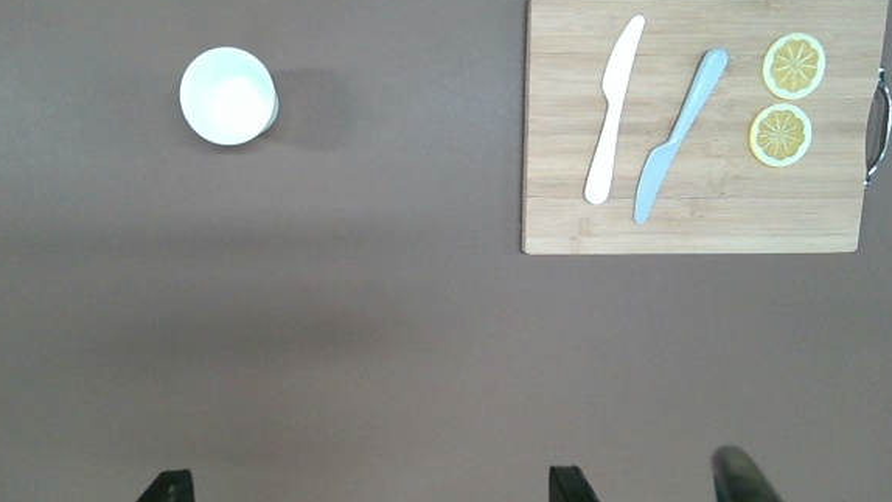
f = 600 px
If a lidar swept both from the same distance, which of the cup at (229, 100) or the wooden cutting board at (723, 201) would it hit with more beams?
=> The wooden cutting board.
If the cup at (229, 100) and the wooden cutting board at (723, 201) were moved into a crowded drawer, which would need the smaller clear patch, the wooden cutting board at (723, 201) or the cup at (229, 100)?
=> The cup.
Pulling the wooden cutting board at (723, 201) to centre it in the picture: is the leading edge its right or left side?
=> Left.
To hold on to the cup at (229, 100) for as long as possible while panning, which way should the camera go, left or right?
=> Left.
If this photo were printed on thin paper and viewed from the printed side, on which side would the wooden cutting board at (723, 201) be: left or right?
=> Right.
